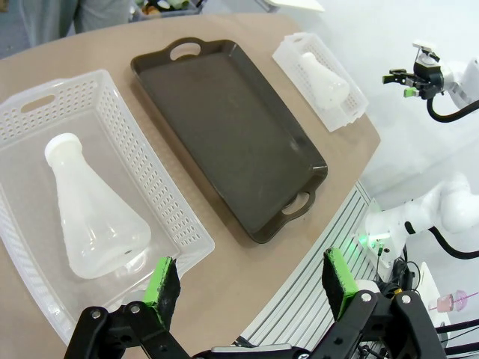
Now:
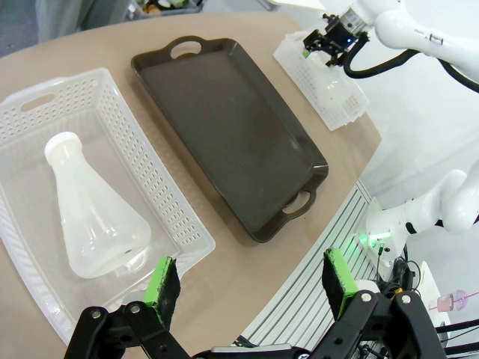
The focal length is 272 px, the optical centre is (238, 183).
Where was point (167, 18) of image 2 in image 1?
[167, 19]
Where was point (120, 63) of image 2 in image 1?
[119, 64]
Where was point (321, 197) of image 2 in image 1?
[320, 198]
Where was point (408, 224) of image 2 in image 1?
[407, 224]
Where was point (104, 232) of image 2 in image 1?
[104, 233]
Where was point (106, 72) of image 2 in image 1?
[106, 73]
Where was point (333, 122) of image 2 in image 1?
[332, 123]
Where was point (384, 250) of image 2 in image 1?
[383, 250]
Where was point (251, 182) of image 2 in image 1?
[251, 183]
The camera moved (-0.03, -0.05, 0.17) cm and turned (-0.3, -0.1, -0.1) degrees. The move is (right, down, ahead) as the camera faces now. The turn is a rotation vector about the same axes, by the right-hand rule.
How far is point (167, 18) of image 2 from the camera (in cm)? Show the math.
Match in image 1: (167, 19)
Lens distortion: too large to triangulate
Estimated depth ≈ 52.3 cm
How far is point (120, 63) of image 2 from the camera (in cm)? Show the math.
Match in image 1: (119, 64)
Lens distortion: too large to triangulate
Estimated depth ≈ 42.1 cm
